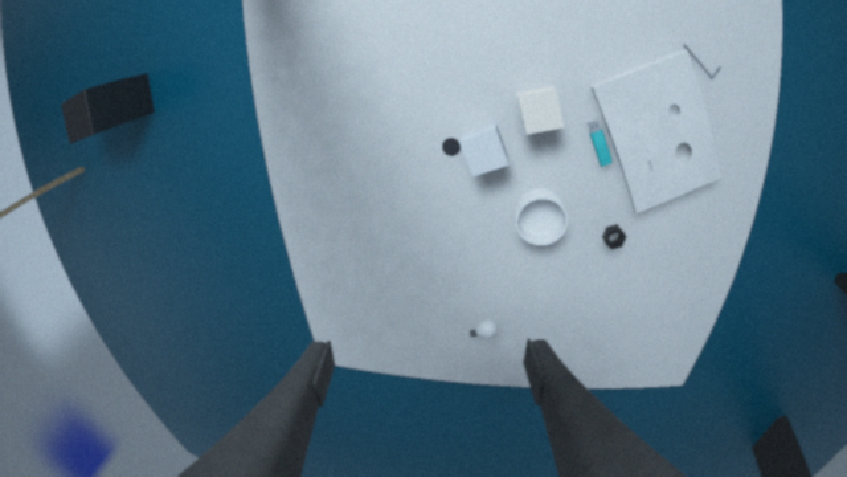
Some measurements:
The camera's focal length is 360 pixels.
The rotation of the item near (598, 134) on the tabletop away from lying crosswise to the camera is 62°.
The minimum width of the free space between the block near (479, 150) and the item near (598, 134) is 93 millimetres.
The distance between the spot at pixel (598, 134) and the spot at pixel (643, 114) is 55 millimetres.
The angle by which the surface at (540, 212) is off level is 0°.
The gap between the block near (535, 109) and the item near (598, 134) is 31 millimetres.
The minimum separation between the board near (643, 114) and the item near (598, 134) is 6 millimetres.
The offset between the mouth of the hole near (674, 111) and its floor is 9 millimetres.
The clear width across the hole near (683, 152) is 23 millimetres.
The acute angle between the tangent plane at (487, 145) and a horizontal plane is 0°.
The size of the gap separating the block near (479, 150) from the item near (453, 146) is 7 millimetres.
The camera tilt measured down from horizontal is 59°.
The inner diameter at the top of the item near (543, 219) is 54 millimetres.
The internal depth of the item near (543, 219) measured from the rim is 21 millimetres.
